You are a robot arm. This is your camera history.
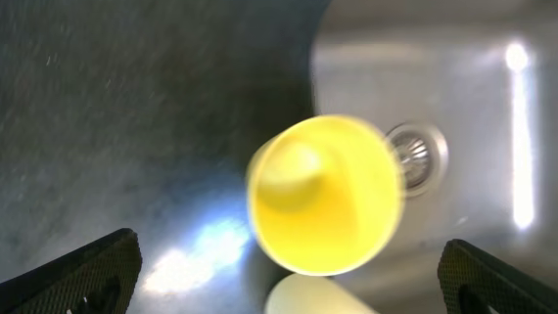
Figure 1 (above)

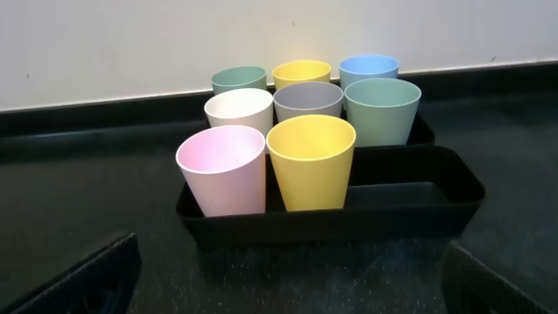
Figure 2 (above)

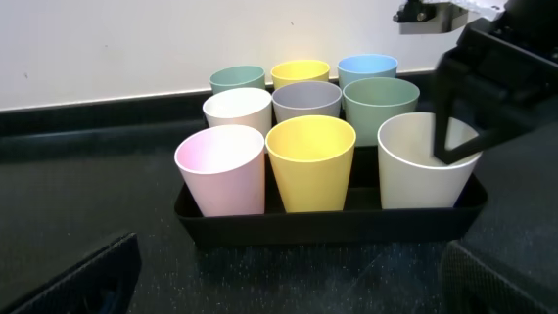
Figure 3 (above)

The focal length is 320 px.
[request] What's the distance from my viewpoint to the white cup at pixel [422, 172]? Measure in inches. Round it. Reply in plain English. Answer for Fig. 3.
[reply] As far as I can tell, the white cup at pixel [422, 172] is 9 inches from the camera.
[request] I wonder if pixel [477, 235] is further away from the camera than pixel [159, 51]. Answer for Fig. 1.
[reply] yep
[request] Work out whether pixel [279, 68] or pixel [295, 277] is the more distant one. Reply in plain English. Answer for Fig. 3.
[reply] From the camera's viewpoint, the farther of pixel [279, 68] and pixel [295, 277] is pixel [279, 68].
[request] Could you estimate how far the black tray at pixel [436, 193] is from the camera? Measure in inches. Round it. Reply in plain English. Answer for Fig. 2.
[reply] The camera sees the black tray at pixel [436, 193] at a depth of 12 inches.
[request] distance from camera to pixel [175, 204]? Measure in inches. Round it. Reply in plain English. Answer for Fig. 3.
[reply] Along the camera's viewing axis, pixel [175, 204] is 11 inches out.
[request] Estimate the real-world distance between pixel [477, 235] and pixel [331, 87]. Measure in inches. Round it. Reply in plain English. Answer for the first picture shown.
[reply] The straight-line distance between pixel [477, 235] and pixel [331, 87] is 7 inches.
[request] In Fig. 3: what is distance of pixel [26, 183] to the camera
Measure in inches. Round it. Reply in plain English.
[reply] In camera coordinates, pixel [26, 183] has a depth of 16 inches.
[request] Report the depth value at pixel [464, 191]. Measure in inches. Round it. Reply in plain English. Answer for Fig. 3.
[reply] Pixel [464, 191] appears at a camera distance of 11 inches.
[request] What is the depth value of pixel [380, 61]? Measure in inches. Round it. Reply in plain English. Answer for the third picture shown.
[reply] From where the picture was taken, pixel [380, 61] is about 17 inches away.
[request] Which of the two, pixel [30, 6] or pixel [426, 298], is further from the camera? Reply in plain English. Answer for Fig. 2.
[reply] In terms of distance to the camera, between pixel [30, 6] and pixel [426, 298] the larger belongs to pixel [30, 6].
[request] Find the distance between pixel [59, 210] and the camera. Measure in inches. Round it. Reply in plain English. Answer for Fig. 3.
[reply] The range from the camera to pixel [59, 210] is 14 inches.
